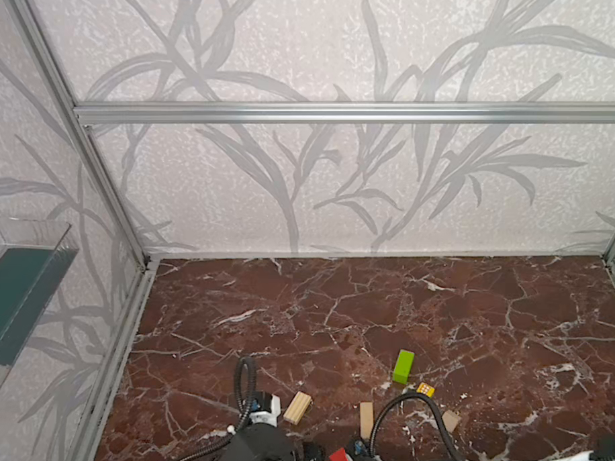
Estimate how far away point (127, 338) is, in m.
1.11
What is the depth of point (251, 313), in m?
1.13
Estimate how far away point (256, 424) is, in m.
0.60
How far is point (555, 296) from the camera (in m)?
1.17
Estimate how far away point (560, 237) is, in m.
1.25
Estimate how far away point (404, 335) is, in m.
1.10
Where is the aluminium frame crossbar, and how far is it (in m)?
(86, 113), 0.957 m
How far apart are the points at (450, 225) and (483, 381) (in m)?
0.41
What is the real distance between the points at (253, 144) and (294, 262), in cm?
30.7
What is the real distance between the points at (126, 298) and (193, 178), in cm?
35.5
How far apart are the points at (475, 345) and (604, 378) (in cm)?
26.9
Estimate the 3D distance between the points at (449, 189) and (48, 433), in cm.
96.2
